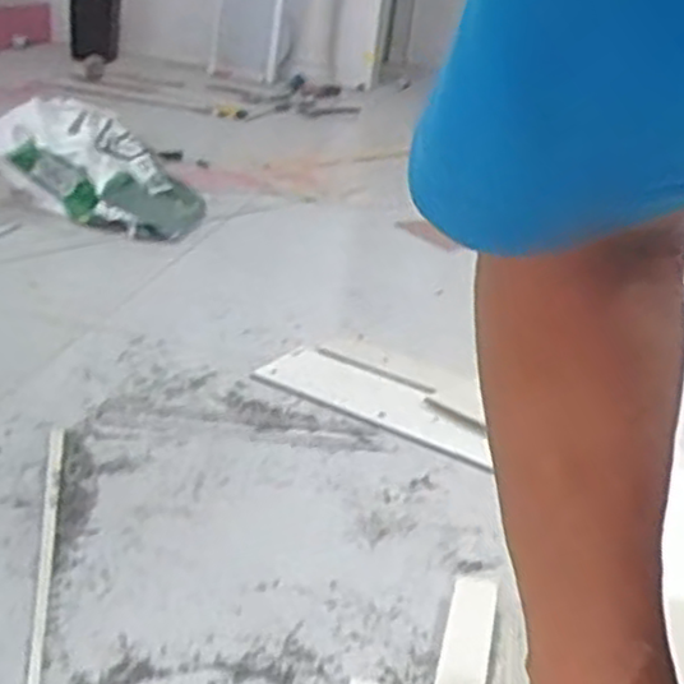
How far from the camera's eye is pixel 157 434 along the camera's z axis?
99.4 cm

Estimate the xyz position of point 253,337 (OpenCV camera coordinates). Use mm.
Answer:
(-125, -6, 1264)

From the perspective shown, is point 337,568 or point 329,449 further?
point 329,449

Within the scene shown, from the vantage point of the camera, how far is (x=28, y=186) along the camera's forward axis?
1417mm

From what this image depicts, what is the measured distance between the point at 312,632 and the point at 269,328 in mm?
598

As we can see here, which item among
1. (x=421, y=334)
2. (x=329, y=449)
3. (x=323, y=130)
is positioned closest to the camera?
(x=329, y=449)

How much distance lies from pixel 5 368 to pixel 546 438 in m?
0.84

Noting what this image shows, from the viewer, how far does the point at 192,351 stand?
116.8cm

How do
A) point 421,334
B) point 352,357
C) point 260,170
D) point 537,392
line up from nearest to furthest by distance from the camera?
point 537,392, point 352,357, point 421,334, point 260,170

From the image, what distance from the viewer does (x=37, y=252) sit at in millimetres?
1318

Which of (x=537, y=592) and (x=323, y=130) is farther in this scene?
(x=323, y=130)

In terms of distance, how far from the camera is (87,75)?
217.6 cm

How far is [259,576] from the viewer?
0.82 metres

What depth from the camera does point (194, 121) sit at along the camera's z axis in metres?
2.16

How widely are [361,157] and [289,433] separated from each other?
4.295ft

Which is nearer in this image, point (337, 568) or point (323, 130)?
point (337, 568)

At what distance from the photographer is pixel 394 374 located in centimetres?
122.2

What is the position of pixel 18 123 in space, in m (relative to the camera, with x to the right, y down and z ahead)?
(-0.486, -0.329, 1.344)

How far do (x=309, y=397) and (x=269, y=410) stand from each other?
0.07 metres

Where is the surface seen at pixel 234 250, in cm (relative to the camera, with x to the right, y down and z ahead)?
(-18.2, -15.4, 151.3)

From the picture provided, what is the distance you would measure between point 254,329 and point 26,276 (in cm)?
32.6

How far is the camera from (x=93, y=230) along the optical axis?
4.656ft

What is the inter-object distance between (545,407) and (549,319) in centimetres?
3.2
